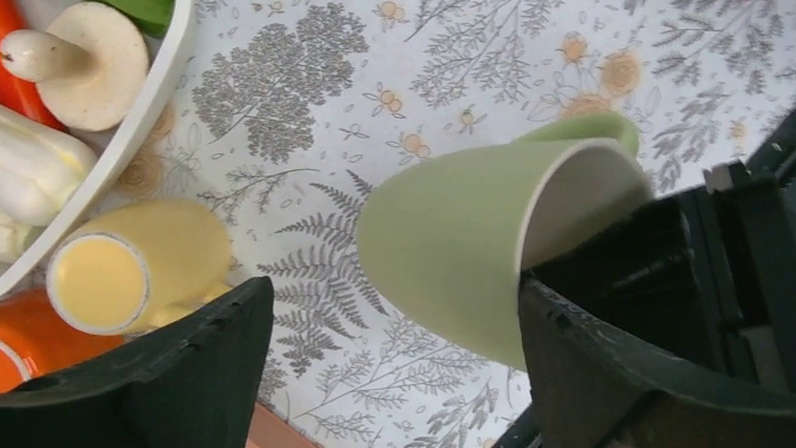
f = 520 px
Q1. If a level laser beam moves downward across the image from its top, which of the mushroom or the green mug at (492, 208) does it cross first?
A1. the mushroom

Q2. Would it be a mistake to say the green mug at (492, 208) is farther from the camera than the mushroom?
A2. yes

Q3. To widen the gap between the green mug at (492, 208) and the mushroom by nudging only the mushroom, which side of the mushroom do you touch, right or left, in the camera's view?
A3. right

Q4. Does moving the yellow mug at (139, 267) a short way to the left in the image take it farther from the green mug at (492, 208)?
A4. yes

Q5. Suppose a toy car drives from the yellow mug at (139, 267) straight to the photo's right side. Does it have to cross the middle of the photo?
A5. yes

Q6. Cutting a taut straight cable from the camera to each object, which object, the mushroom or the green mug at (492, 208), gets the longer cable?
A6. the mushroom

